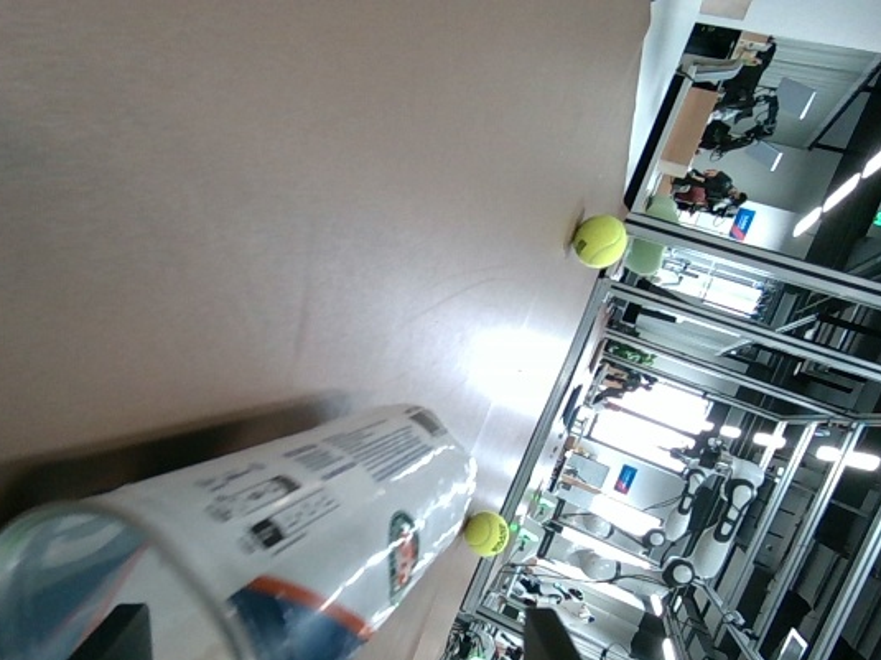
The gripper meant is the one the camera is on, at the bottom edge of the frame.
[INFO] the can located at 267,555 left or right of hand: Left.
